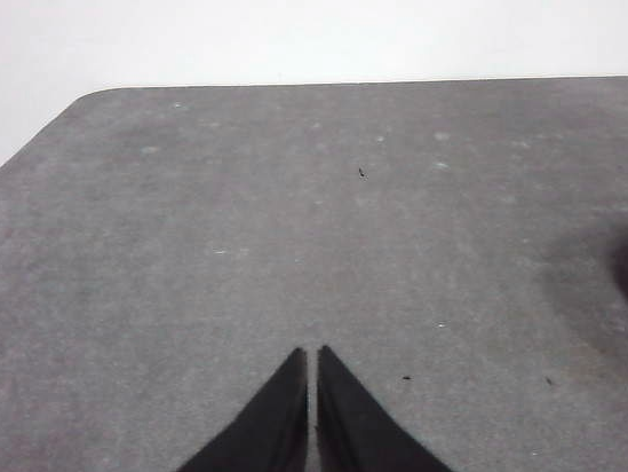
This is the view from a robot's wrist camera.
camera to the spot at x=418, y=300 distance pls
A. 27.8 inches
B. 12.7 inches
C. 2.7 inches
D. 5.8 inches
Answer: B. 12.7 inches
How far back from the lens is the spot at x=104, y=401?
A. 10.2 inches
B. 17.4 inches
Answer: A. 10.2 inches
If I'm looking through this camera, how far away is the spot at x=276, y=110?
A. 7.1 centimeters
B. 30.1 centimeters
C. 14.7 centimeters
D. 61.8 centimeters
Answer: D. 61.8 centimeters
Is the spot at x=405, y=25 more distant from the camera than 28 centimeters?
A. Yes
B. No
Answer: A. Yes
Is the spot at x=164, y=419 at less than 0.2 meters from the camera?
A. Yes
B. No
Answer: B. No
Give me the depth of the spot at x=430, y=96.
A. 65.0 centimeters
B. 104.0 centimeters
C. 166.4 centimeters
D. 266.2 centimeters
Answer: A. 65.0 centimeters
